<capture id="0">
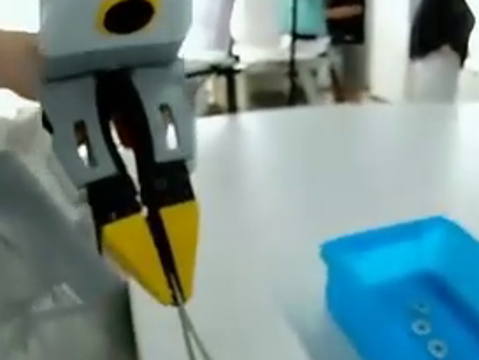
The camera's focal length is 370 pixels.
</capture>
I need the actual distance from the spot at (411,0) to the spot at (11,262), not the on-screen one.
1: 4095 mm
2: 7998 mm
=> 1
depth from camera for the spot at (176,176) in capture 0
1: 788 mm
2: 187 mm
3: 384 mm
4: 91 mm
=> 2
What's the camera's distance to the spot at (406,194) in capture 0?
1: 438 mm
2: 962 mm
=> 1
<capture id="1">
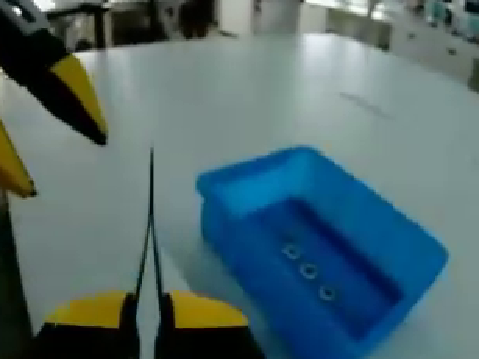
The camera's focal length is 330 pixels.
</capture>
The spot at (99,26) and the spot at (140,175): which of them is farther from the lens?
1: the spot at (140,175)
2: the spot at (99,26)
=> 2
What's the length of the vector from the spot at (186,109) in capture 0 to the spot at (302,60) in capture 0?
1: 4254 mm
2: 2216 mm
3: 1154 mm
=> 2
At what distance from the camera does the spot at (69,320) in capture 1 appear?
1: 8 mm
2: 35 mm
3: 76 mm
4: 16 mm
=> 3
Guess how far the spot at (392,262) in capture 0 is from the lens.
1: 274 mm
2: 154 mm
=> 1
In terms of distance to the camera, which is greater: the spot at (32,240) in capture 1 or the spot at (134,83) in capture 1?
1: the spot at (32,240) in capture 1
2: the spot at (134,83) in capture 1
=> 2
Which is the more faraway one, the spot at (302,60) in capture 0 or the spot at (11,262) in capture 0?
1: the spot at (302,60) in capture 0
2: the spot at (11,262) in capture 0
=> 1
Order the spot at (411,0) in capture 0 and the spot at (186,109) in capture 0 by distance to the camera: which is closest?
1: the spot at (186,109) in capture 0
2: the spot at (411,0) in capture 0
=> 1
